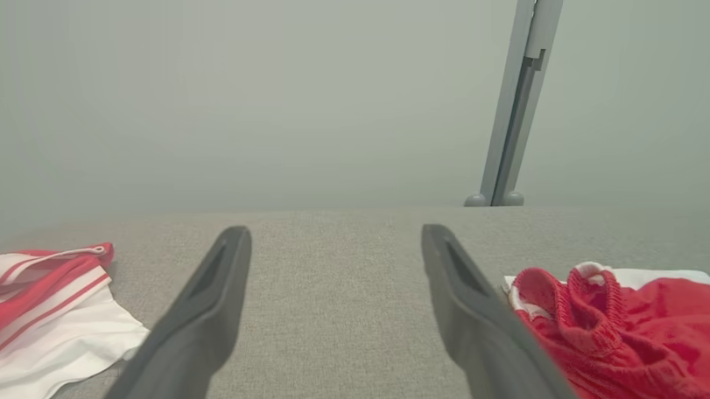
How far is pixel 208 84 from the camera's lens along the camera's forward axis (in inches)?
25.76

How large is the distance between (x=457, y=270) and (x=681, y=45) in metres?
0.862

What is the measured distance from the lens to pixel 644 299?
302mm

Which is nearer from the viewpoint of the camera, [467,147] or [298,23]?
[298,23]

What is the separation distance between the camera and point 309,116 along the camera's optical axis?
0.700m

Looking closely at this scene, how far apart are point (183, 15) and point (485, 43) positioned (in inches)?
17.93

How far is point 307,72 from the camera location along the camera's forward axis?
0.668 metres

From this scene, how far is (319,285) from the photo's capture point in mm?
354

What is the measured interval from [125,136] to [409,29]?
0.473m

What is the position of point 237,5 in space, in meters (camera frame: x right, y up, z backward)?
(-0.167, 0.276, -0.610)

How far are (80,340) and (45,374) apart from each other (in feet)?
0.089

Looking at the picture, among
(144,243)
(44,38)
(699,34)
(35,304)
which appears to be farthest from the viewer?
(699,34)

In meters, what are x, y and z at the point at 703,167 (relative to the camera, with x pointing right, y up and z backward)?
(0.677, 0.062, -0.839)

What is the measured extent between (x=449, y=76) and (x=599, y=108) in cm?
28.4

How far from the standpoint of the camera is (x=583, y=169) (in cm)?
82.0

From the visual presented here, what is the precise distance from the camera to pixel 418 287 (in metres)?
0.353

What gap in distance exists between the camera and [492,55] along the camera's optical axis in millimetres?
695

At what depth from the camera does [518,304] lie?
0.985 ft

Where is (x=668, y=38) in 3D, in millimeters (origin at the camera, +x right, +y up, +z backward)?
(516, 265, -712)

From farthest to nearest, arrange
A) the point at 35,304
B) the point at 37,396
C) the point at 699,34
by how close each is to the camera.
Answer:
1. the point at 699,34
2. the point at 35,304
3. the point at 37,396

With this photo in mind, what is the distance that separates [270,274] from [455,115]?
0.485 m

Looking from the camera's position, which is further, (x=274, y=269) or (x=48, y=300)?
(x=274, y=269)

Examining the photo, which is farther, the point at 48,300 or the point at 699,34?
the point at 699,34
